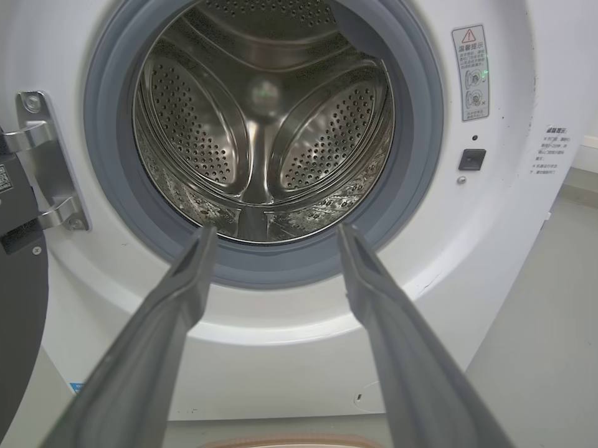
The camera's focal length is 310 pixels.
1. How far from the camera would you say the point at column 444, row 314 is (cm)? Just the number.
40.2
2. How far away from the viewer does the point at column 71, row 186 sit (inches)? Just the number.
11.3
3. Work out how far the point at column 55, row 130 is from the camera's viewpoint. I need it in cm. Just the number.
25.8
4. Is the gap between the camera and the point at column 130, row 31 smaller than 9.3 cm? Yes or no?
No.
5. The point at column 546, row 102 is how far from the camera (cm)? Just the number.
26.6
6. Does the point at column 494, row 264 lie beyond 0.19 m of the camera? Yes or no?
Yes.
